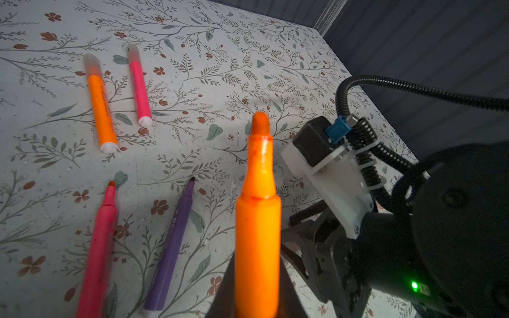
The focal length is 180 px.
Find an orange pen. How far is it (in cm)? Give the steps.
Position in the image: (258, 201)
Endpoints: (236, 214), (280, 215)
Size in pixels = sqrt((280 - 236)^2 + (215 - 214)^2) = 44 px
Real size ≈ 1.4 cm
Distance = focal length * real size / size in pixels = 180 * 1.4 / 44 = 5.7 cm
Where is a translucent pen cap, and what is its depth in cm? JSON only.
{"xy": [92, 64], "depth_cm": 22.2}
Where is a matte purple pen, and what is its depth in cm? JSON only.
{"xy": [161, 268], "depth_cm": 16.0}
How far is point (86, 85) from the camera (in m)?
0.22
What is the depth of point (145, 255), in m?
0.17
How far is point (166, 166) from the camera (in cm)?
21.5
